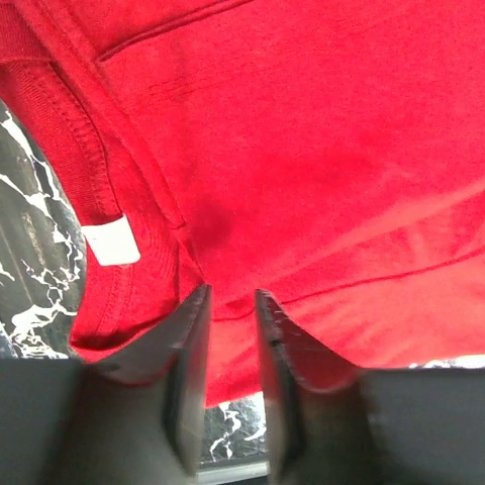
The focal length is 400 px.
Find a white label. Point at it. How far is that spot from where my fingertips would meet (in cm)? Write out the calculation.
Where the fingertips would meet: pixel (232, 297), depth ≈ 14.9 cm
White label: pixel (111, 241), depth ≈ 19.1 cm
Ahead = object depth - fingertip depth = 19.1 - 14.9 = 4.2 cm
Right of the fingertips ≈ -5.9 cm
Down from the fingertips ≈ -2.1 cm
Total distance = √(ahead² + right² + down²) = √(4.2² + (-5.9)² + (-2.1)²) = 7.5 cm
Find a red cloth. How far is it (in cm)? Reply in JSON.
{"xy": [350, 159], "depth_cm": 17.5}
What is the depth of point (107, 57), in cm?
14.6
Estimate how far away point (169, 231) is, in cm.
19.5
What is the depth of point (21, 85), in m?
0.156
